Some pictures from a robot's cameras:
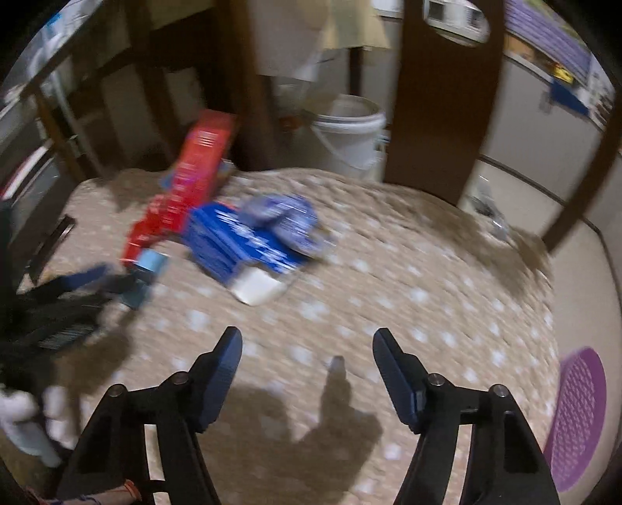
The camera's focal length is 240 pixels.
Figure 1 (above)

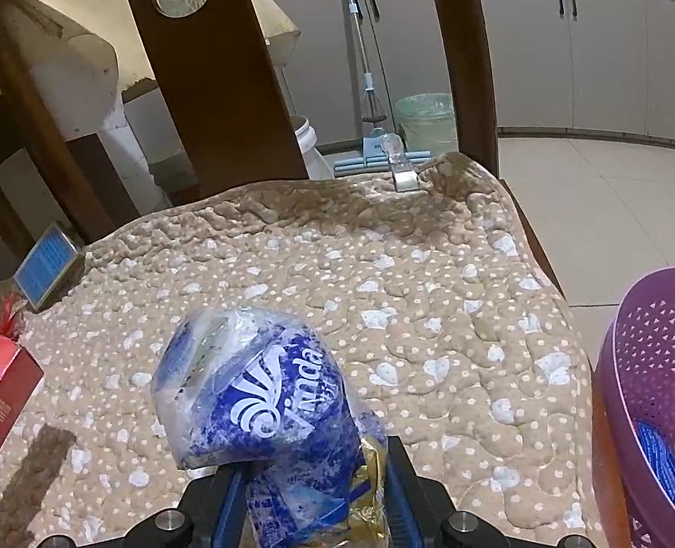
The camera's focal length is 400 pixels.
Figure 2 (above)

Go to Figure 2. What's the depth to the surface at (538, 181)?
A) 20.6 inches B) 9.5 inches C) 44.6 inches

C)

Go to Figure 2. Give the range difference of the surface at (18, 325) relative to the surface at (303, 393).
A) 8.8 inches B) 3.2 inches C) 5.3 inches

A)

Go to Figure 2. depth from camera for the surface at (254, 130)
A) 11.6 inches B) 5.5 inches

A)

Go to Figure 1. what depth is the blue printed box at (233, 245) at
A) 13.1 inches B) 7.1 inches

B)

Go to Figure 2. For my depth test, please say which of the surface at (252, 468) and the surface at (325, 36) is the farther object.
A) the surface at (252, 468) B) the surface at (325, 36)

B)

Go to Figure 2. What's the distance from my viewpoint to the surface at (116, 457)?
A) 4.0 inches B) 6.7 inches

B)

